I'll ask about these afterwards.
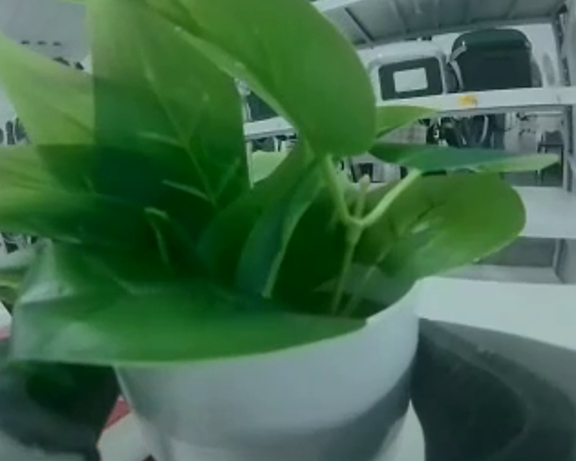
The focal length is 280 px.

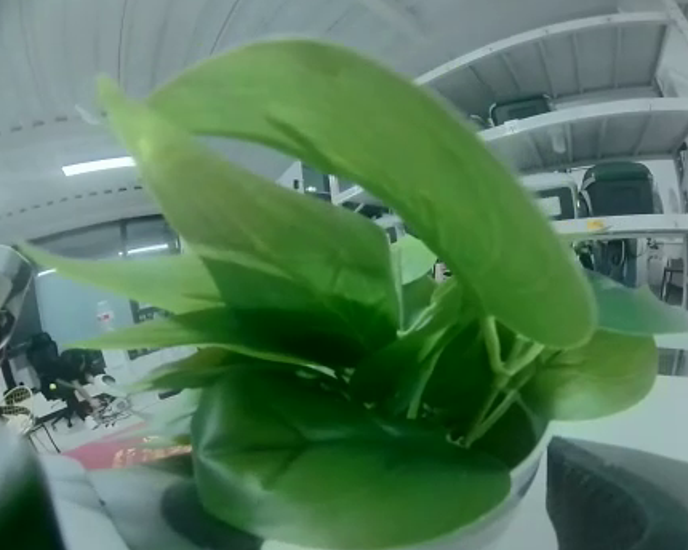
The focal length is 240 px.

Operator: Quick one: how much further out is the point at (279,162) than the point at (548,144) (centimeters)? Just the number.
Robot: 264.2
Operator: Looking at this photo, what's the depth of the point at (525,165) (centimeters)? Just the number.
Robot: 102.3
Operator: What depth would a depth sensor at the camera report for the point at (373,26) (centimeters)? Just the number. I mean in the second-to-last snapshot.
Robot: 100.5
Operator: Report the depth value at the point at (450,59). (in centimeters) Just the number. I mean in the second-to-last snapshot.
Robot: 77.5
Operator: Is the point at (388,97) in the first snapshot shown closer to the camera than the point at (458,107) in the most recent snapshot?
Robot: Yes.
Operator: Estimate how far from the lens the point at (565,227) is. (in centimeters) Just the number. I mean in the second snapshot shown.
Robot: 60.7
